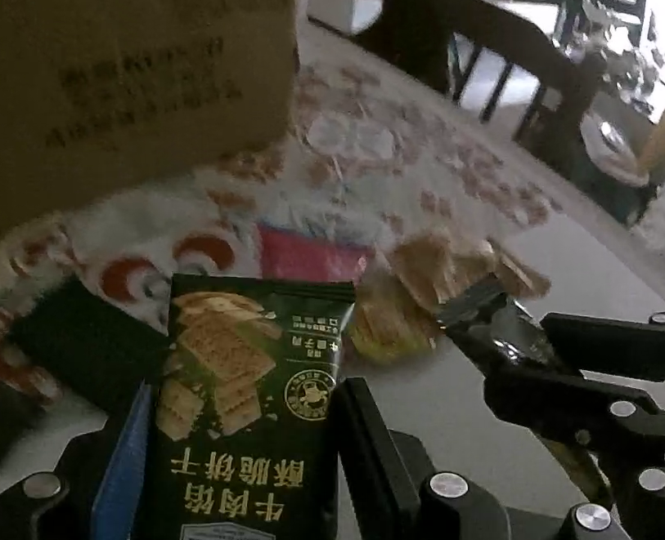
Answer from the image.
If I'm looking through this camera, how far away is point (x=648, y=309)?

About 0.299 m.

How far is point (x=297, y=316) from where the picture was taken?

Around 0.132 m.

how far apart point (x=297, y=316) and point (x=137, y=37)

They're about 0.197 m apart.

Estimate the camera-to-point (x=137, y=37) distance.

The camera is 0.236 m from point (x=137, y=37).

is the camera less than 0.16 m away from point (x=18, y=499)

yes

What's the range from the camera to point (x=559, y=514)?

Close to 0.191 m.

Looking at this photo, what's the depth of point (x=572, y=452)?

Maybe 0.121 m.

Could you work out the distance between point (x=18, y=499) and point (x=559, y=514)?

It comes to 0.212 m.

